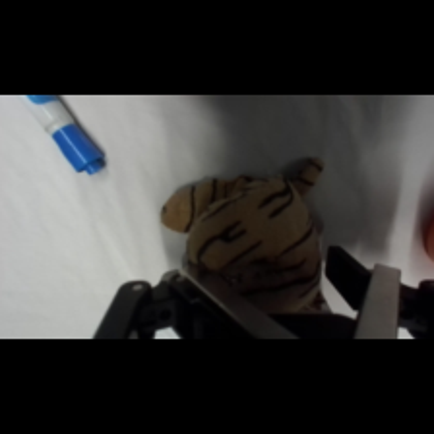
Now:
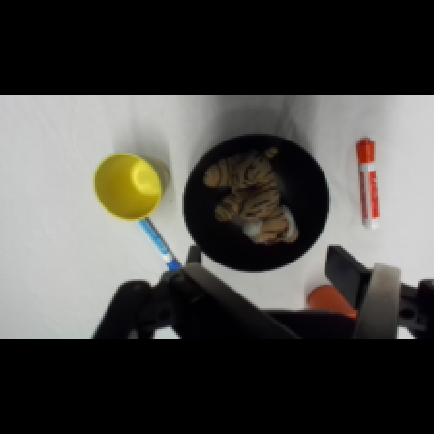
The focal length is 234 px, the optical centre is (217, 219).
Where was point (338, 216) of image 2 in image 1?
out of view
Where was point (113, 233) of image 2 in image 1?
out of view
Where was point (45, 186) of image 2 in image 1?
out of view
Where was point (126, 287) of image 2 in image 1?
on the gripper
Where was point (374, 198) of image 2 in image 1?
out of view
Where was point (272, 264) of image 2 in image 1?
out of view
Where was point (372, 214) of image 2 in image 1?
out of view
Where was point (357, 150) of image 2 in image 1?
out of view
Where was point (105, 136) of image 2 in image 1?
out of view
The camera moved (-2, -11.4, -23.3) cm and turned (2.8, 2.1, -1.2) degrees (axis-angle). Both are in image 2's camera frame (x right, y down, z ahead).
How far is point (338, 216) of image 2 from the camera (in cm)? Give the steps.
In image 1: out of view, so can't triangulate
Depth by eye ≈ 34.3 cm
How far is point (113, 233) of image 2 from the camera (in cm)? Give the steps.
In image 1: out of view, so can't triangulate
Depth by eye ≈ 37.2 cm
